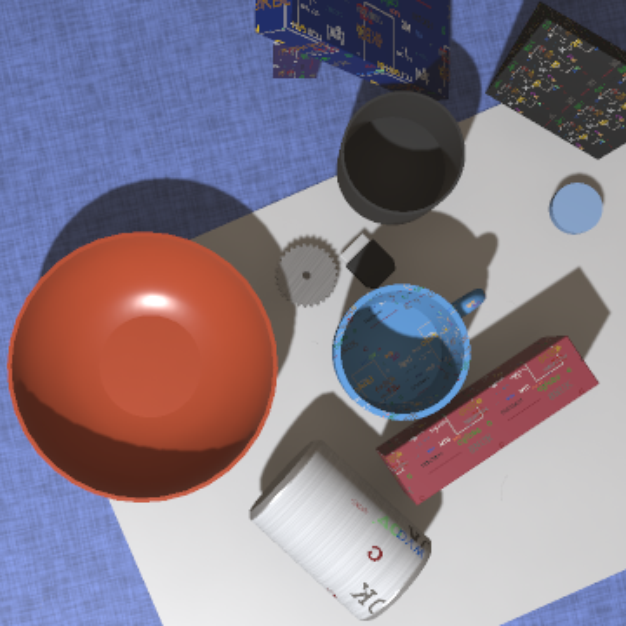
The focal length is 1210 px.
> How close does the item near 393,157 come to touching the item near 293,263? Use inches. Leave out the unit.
1.4
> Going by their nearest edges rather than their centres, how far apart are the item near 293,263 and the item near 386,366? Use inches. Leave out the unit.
0.7
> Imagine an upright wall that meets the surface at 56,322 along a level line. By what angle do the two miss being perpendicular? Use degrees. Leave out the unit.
48
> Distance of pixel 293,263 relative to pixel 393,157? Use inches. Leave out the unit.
4.3
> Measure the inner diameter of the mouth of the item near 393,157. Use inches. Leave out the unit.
3.1
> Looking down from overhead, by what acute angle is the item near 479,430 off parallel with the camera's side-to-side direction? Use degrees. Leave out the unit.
34
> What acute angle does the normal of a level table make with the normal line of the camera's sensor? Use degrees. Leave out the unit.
3
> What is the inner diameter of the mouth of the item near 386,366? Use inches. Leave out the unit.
3.2
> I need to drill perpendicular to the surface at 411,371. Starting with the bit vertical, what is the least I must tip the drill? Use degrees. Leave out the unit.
0
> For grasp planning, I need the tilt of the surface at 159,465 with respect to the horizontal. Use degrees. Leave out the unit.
47
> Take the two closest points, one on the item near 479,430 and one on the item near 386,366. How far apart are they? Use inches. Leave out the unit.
0.3
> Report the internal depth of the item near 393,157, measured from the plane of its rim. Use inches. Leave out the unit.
2.8
